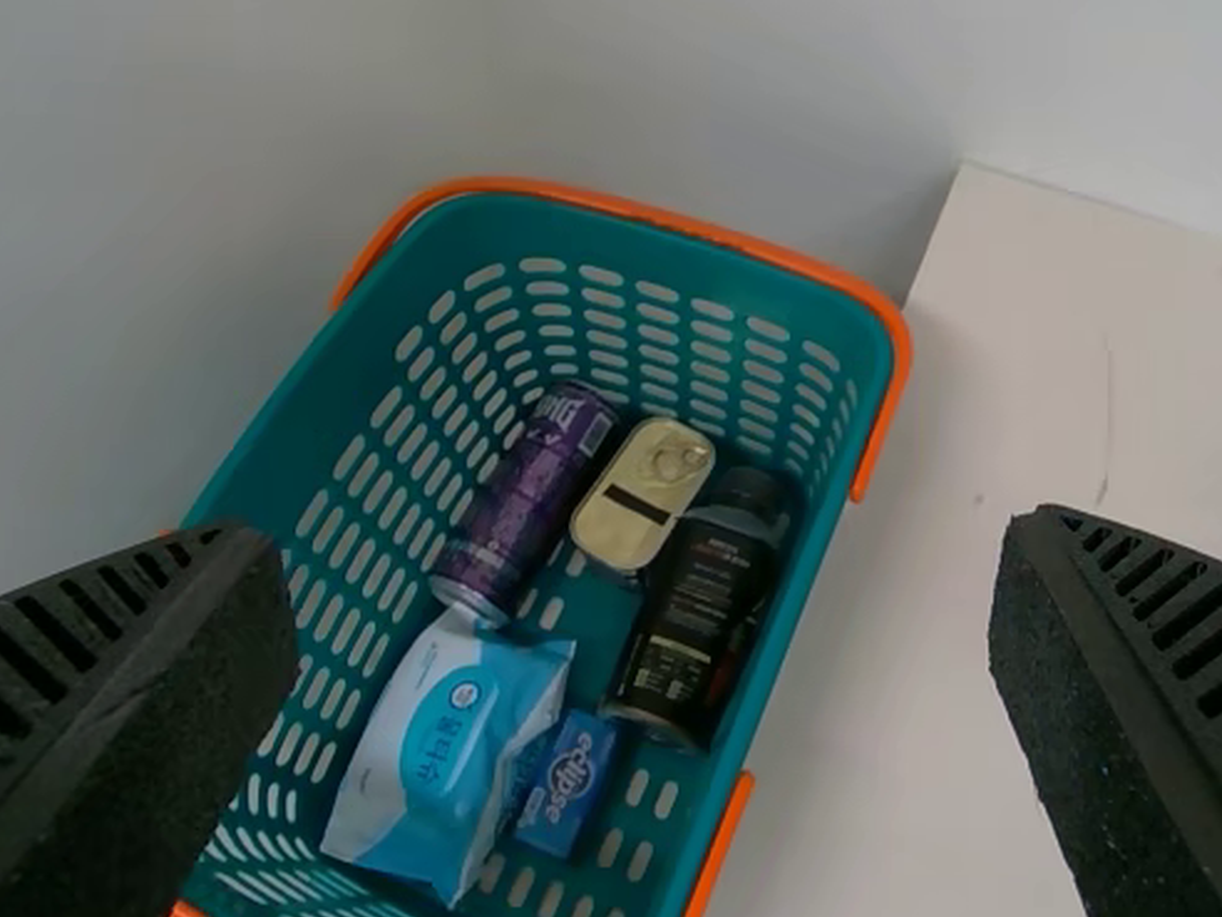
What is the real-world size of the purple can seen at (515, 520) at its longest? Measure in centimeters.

15.3 centimeters

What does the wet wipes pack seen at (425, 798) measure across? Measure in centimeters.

8.9 centimeters

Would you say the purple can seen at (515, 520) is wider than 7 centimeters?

no

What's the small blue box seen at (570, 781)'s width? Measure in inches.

1.4 inches

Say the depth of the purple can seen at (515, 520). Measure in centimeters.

57.1 centimeters

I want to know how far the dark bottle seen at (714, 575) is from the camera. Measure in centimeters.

53.9 centimeters

